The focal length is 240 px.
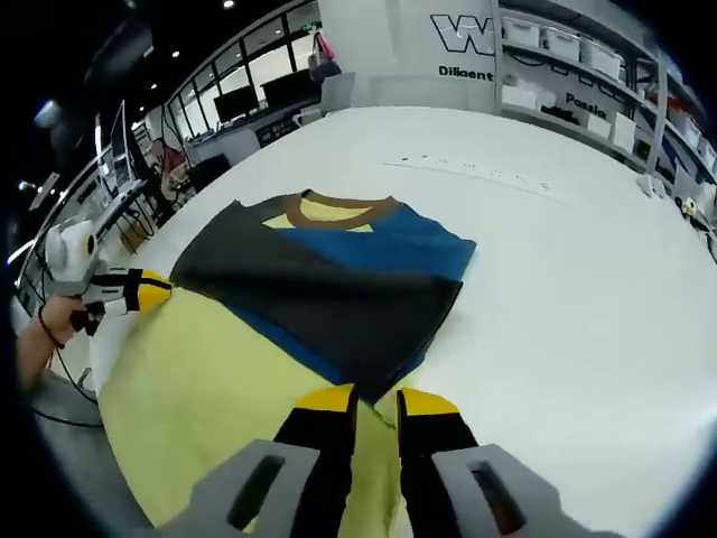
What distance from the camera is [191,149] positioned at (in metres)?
1.762

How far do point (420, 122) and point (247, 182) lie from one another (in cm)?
46.1

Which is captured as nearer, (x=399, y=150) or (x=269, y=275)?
(x=269, y=275)

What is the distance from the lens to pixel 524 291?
164 mm

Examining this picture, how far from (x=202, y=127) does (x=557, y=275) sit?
580.1 cm

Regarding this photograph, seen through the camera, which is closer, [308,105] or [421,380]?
[421,380]

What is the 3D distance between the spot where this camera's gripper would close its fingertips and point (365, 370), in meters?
0.018

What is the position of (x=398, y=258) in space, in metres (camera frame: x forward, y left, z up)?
(0.195, -0.021, 0.018)

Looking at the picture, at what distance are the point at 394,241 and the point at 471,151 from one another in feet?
0.963

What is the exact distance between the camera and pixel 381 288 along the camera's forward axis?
16.9 cm

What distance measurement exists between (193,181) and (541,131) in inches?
110.14

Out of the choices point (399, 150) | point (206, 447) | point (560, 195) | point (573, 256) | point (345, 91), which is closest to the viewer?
point (206, 447)

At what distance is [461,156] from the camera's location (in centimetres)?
34.3

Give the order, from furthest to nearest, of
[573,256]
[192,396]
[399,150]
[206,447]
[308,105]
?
[308,105]
[399,150]
[573,256]
[192,396]
[206,447]

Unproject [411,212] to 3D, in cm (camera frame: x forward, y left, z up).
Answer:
(23.7, -4.1, 7.0)

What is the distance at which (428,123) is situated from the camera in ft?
1.673

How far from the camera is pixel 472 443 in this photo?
0.198 feet

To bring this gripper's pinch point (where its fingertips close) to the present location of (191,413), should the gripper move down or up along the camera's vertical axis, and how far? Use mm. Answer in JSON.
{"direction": "down", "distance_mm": 50}

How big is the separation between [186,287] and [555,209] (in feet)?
1.536

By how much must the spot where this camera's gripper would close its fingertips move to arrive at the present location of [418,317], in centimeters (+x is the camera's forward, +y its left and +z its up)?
(2.5, -1.9, 3.0)

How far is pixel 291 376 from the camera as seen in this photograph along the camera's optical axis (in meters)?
0.142

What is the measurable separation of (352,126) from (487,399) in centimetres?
68.2

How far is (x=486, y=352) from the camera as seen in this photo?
0.139m

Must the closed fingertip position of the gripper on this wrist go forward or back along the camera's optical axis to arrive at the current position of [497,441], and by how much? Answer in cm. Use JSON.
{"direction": "back", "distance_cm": 2.8}

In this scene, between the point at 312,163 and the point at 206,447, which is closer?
the point at 206,447

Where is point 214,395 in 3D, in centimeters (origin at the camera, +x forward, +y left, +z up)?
(13.3, 12.0, -8.7)

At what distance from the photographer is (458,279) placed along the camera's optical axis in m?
0.172
